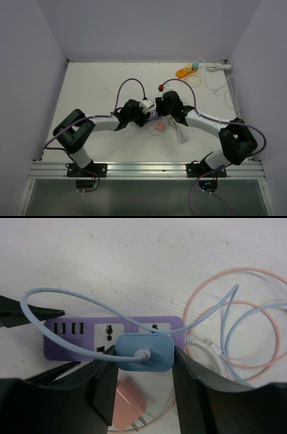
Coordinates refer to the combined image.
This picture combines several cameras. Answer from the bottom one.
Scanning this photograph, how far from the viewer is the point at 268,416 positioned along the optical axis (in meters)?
0.036

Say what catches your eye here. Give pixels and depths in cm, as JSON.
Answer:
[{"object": "light blue plug", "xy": [150, 346], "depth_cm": 13.3}]

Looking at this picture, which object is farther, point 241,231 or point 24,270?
point 24,270

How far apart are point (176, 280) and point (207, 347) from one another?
88mm

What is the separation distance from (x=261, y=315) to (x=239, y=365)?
2.45 inches

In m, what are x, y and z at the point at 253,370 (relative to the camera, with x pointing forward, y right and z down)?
(0.204, 0.124, 0.048)

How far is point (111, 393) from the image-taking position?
11.3cm

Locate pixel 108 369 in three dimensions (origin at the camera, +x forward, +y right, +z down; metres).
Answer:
(0.104, -0.023, 0.024)

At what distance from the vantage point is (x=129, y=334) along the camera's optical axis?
13.6 cm

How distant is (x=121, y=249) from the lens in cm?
21.5

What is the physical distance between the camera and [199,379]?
0.079 m

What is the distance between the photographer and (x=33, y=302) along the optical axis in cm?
22.7

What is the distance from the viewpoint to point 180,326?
19.4 cm

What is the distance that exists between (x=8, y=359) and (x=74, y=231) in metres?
0.188

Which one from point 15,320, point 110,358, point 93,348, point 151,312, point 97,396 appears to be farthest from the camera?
point 151,312

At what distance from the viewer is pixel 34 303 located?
0.744ft

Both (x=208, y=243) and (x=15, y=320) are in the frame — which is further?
(x=208, y=243)

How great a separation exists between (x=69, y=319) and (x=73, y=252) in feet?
0.300
